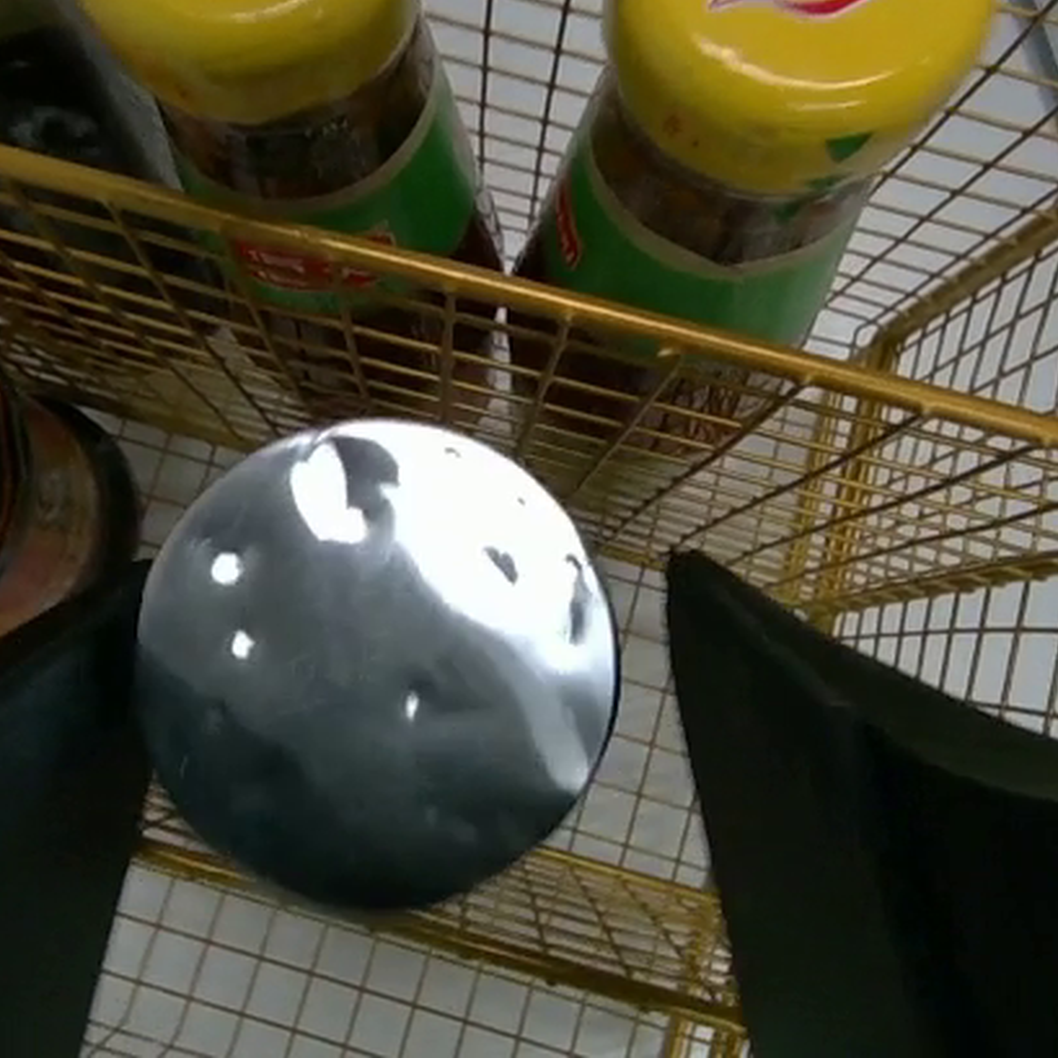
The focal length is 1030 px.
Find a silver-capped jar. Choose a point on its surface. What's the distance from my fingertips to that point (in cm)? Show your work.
Where the fingertips would meet: at (421, 577), depth: about 14.9 cm
Silver-capped jar: at (376, 645), depth: about 11.3 cm
Forward = object depth - fingertip depth = 11.3 - 14.9 = -3.6 cm
Right of the fingertips: about -0.4 cm
Down from the fingertips: about 0.3 cm
Total distance = sqrt(forward^2 + right^2 + down^2) = sqrt((-3.6)^2 + (-0.4)^2 + 0.3^2) = 3.6 cm
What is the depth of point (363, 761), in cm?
11.1
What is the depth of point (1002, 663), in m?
0.298
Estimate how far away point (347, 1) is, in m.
0.090
